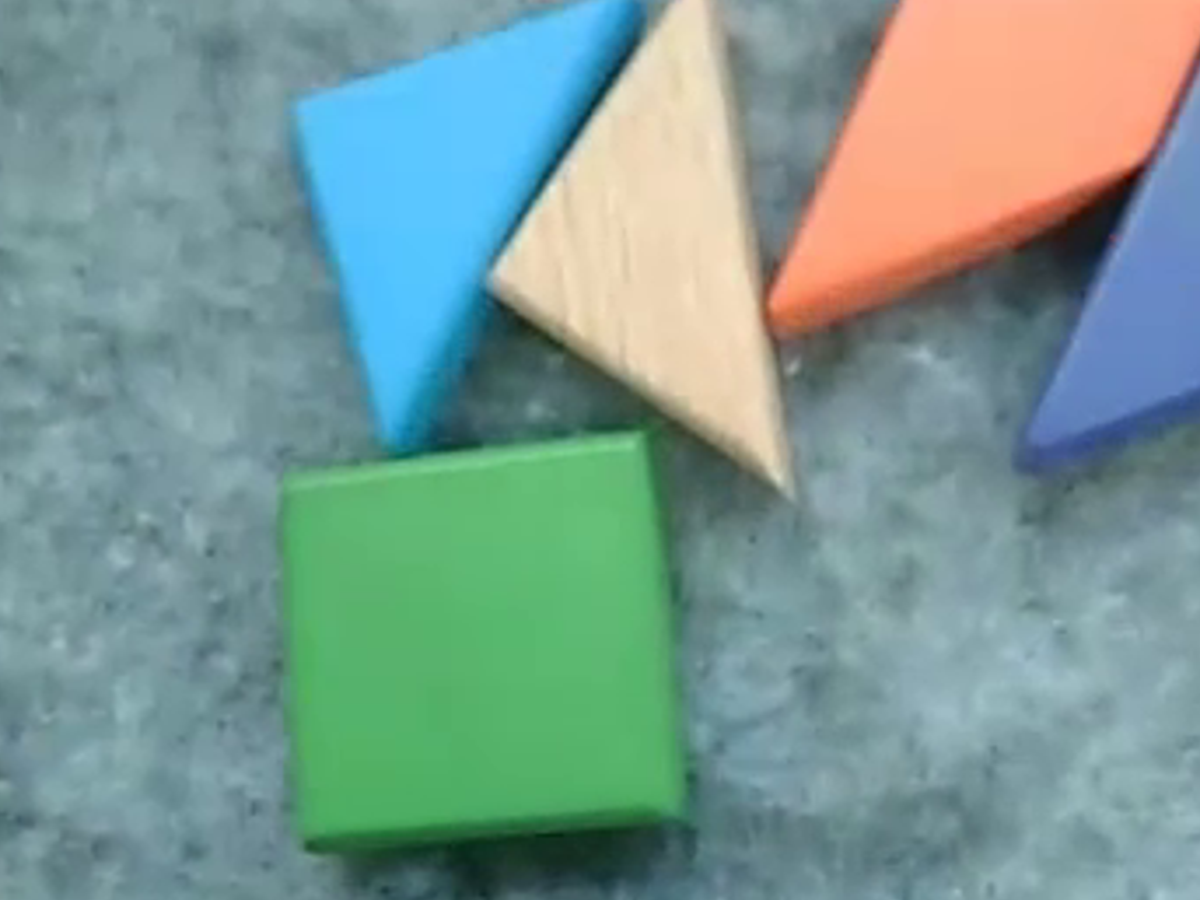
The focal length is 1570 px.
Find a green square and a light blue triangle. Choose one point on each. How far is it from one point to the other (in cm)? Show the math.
Green square: pixel (484, 635), depth ≈ 14.0 cm
Light blue triangle: pixel (428, 187), depth ≈ 14.3 cm
Difference in the image plane ≈ 4.1 cm
Depth difference = 14.3 - 14.0 = 0.3 cm
Total distance = √(difference in the image plane² + depth difference²) = √(4.1² + 0.3²) = 4.1 cm
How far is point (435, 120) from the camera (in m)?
0.14
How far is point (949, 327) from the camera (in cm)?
14.2
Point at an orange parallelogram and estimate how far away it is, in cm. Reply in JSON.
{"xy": [1040, 64], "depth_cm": 13.3}
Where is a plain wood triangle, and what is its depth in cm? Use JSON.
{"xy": [655, 236], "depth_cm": 13.8}
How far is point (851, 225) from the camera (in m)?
0.14
